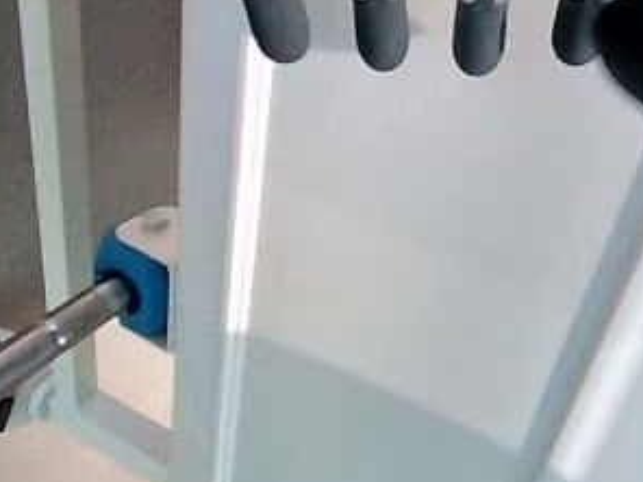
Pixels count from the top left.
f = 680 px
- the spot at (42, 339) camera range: 313 mm
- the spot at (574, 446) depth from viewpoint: 176 mm
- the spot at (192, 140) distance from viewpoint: 285 mm
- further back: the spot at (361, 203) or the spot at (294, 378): the spot at (294, 378)
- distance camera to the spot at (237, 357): 258 mm
